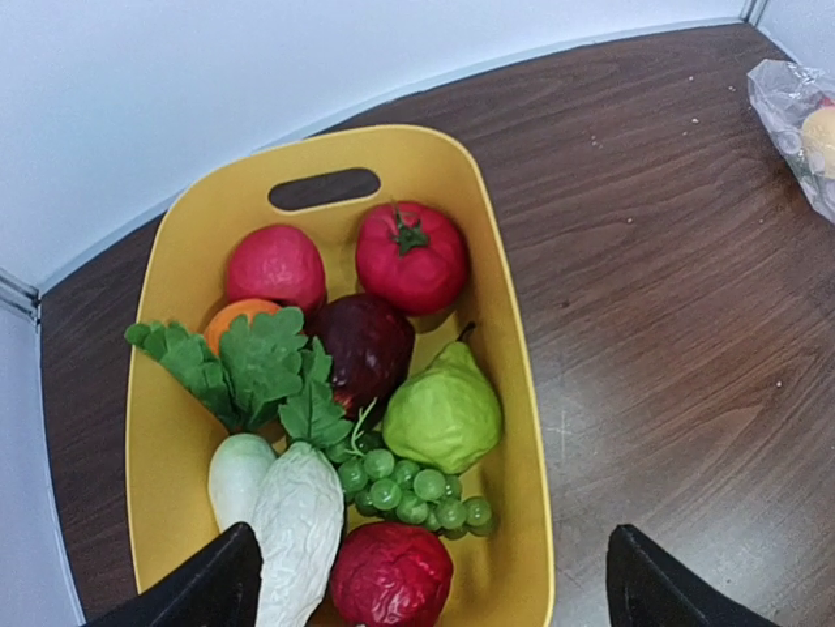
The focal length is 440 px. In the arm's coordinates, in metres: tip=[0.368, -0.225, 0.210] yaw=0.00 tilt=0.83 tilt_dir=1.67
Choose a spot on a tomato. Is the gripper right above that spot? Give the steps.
Tomato: at (412, 255)
Going straight down, the gripper lands at: (460, 523)
Gap right in the picture ≈ -0.027 m
Gap up in the picture ≈ 0.161 m
Picture right, in the arm's axes = (cos(yaw), sin(yaw)) = (cos(0.00), sin(0.00)) = (1.000, 0.000)
Picture up, in the arm's axes = (-sin(yaw), cos(yaw)) = (0.000, 1.000)
Move = gap right × picture right + gap up × picture up = -0.027 × (1.000, 0.000) + 0.161 × (0.000, 1.000) = (-0.027, 0.161) m
Target = tip + move = (0.368, -0.225) + (-0.027, 0.161) = (0.341, -0.064) m
Length of the move = √((-0.027)² + 0.161²) = 0.163 m
Lined up (within 0.02 m)? 0.163 ≥ 0.02, so no
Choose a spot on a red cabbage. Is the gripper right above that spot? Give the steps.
Red cabbage: at (392, 575)
Going straight down, the gripper lands at: (460, 523)
Gap right in the picture ≈ -0.034 m
Gap up in the picture ≈ -0.028 m
Picture right, in the arm's axes = (cos(yaw), sin(yaw)) = (cos(0.00), sin(0.00)) = (1.000, 0.000)
Picture up, in the arm's axes = (-sin(yaw), cos(yaw)) = (0.000, 1.000)
Move = gap right × picture right + gap up × picture up = -0.034 × (1.000, 0.000) + (-0.028) × (0.000, 1.000) = (-0.034, -0.028) m
Target = tip + move = (0.368, -0.225) + (-0.034, -0.028) = (0.334, -0.253) m
Length of the move = √((-0.034)² + (-0.028)²) = 0.044 m
Lined up (within 0.02 m)? 0.044 ≥ 0.02, so no
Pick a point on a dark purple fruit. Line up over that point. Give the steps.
Dark purple fruit: at (367, 342)
Going straight down, the gripper lands at: (460, 523)
Gap right in the picture ≈ -0.051 m
Gap up in the picture ≈ 0.100 m
Picture right, in the arm's axes = (cos(yaw), sin(yaw)) = (cos(0.00), sin(0.00)) = (1.000, 0.000)
Picture up, in the arm's axes = (-sin(yaw), cos(yaw)) = (0.000, 1.000)
Move = gap right × picture right + gap up × picture up = -0.051 × (1.000, 0.000) + 0.100 × (0.000, 1.000) = (-0.051, 0.100) m
Target = tip + move = (0.368, -0.225) + (-0.051, 0.100) = (0.317, -0.125) m
Length of the move = √((-0.051)² + 0.100²) = 0.112 m
Lined up already (within 0.02 m)? 0.112 ≥ 0.02, so no
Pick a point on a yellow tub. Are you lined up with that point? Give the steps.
Yellow tub: at (176, 281)
Going straight down, the gripper lands at: (460, 523)
Gap right in the picture ≈ -0.180 m
Gap up in the picture ≈ 0.138 m
Picture right, in the arm's axes = (cos(yaw), sin(yaw)) = (cos(0.00), sin(0.00)) = (1.000, 0.000)
Picture up, in the arm's axes = (-sin(yaw), cos(yaw)) = (0.000, 1.000)
Move = gap right × picture right + gap up × picture up = -0.180 × (1.000, 0.000) + 0.138 × (0.000, 1.000) = (-0.180, 0.138) m
Target = tip + move = (0.368, -0.225) + (-0.180, 0.138) = (0.188, -0.087) m
Length of the move = √((-0.180)² + 0.138²) = 0.227 m
Lined up (within 0.02 m)? 0.227 ≥ 0.02, so no
